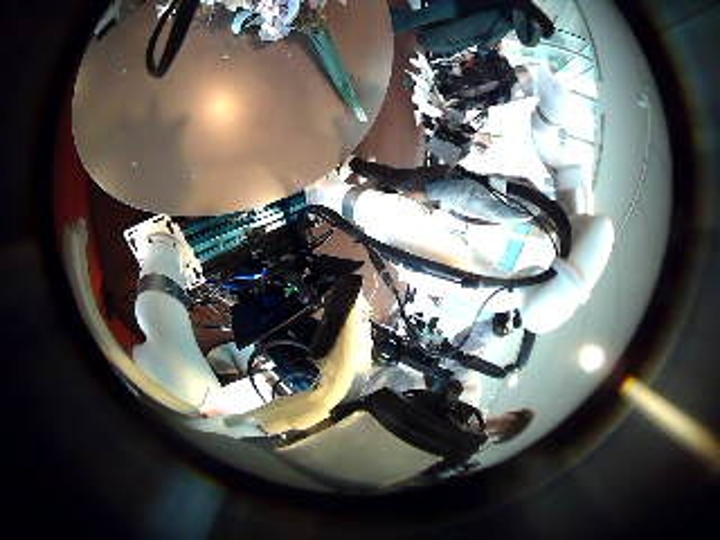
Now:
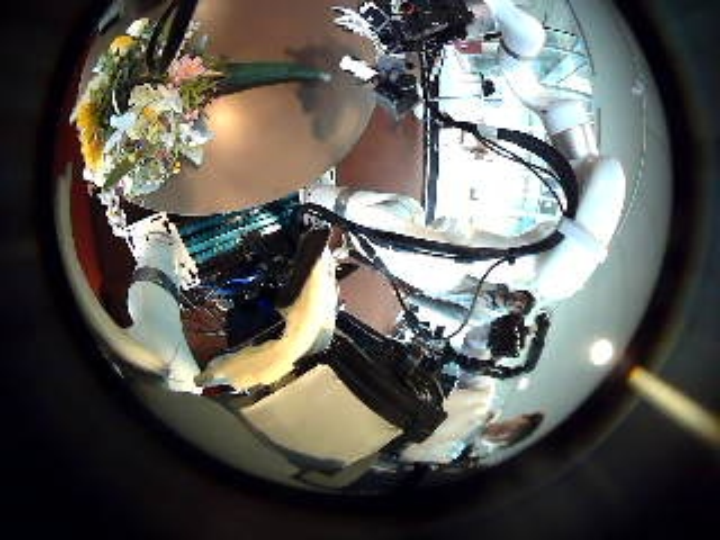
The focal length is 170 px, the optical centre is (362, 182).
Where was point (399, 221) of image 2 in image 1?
[411, 226]
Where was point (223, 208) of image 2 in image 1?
[229, 208]
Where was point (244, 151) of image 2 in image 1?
[250, 149]
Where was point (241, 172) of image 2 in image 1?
[248, 171]
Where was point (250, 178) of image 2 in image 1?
[257, 177]
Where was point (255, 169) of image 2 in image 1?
[262, 168]
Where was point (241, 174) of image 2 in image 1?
[248, 173]
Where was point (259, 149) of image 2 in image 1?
[266, 146]
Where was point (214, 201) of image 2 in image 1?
[220, 202]
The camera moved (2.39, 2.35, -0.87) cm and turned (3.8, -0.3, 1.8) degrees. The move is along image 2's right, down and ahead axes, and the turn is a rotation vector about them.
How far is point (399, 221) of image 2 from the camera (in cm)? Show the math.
Same point in image 1: (411, 226)
Lens distortion: small
Corrected for the turn = (411, 226) rotated by (-3.8, 0.3, -1.8) degrees = (414, 237)
Disparity in y = 237 - 221 = 16 px
Pixels from centre = 237 - 182 = 55 px
Depth = (focal length * move down - pixels from centre * move ahead) / disparity = (170 * 2.35 - 55 * (-0.87)) / 16 = (399.5 - (-47.85)) / 16 = 447.35 / 16 = 28.0 cm
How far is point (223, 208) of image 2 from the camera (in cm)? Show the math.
Same point in image 1: (229, 208)
Lens distortion: too large to triangulate
Depth ≈ 25.9 cm
